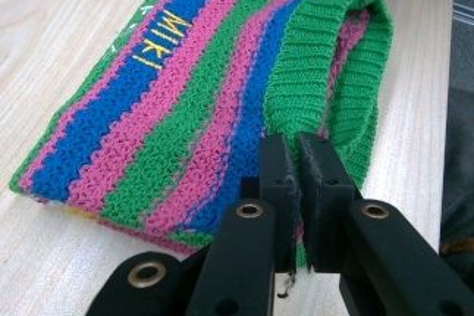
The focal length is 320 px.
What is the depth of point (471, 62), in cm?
100.9
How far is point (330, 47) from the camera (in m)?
0.12
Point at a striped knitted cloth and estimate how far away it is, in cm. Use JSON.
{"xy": [195, 110], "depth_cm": 12.2}
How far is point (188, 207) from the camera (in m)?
0.10
